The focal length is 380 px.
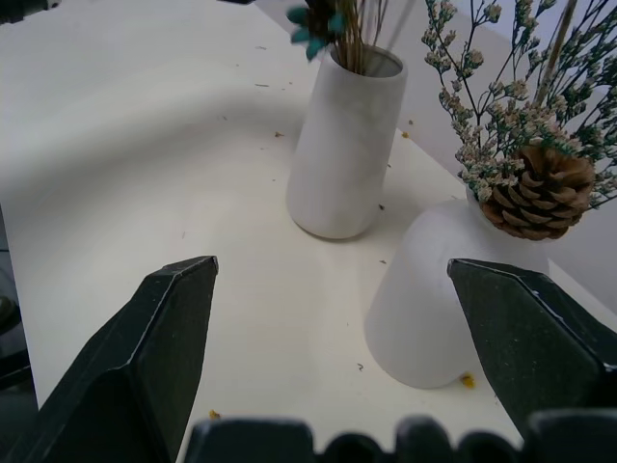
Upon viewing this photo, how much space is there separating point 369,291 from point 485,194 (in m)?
0.165

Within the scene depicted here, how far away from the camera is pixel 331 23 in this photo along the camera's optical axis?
193mm

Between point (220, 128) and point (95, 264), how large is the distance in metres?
0.197

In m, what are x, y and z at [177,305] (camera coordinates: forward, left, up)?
(0.073, 0.024, -0.014)

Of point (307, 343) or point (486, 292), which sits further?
point (307, 343)

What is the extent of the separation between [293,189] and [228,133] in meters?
0.132

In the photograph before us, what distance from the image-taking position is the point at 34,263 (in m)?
0.270

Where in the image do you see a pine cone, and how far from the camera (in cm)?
(537, 191), 14.3 cm

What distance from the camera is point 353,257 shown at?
0.324 meters

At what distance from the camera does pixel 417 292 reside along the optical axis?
0.675ft

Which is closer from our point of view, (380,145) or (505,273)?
(505,273)

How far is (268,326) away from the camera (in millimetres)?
268

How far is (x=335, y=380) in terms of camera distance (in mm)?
251

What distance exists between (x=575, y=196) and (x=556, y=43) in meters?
0.056

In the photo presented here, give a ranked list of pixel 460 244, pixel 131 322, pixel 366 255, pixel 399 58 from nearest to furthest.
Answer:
pixel 131 322 < pixel 460 244 < pixel 399 58 < pixel 366 255

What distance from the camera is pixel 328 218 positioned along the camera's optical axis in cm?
30.8

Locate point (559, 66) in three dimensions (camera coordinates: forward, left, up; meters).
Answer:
(0.145, -0.098, 0.063)

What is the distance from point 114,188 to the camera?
32.9 cm
